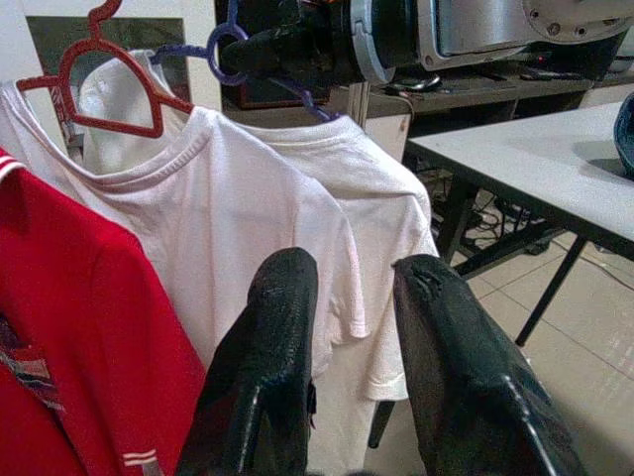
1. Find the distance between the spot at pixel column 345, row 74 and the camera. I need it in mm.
252 millimeters or so.
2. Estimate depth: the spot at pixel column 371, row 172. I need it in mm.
I'd say 330 millimeters.
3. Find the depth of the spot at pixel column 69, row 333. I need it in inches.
Roughly 10.5 inches from the viewpoint.
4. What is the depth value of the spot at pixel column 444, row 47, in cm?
22.5 centimeters or so.
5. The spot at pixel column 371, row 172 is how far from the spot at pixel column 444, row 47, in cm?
My estimate is 12.1 centimeters.
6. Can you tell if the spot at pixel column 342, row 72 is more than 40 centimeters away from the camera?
No.
